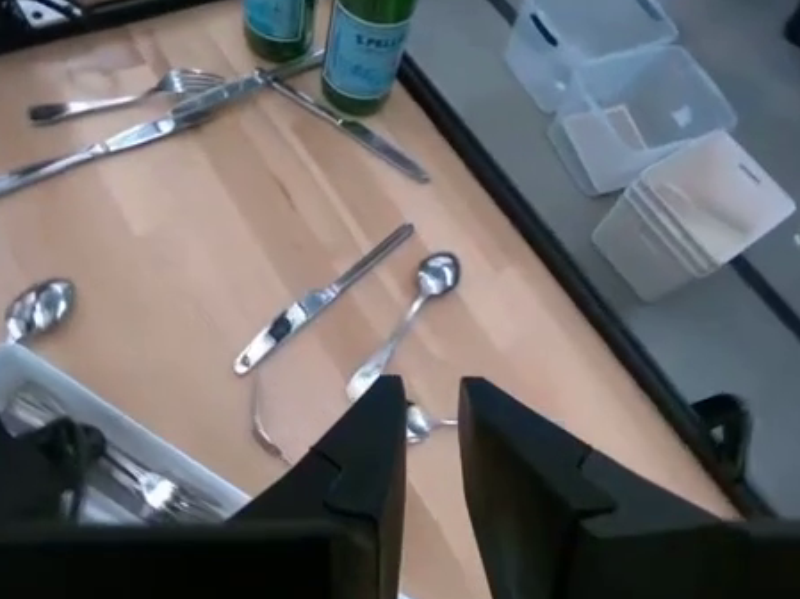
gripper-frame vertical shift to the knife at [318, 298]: Down 121 millimetres.
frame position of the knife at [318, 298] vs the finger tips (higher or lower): Higher.
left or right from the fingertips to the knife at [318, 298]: Left.
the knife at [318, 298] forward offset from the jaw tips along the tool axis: 394 millimetres.
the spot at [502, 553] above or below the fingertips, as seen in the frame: Below.
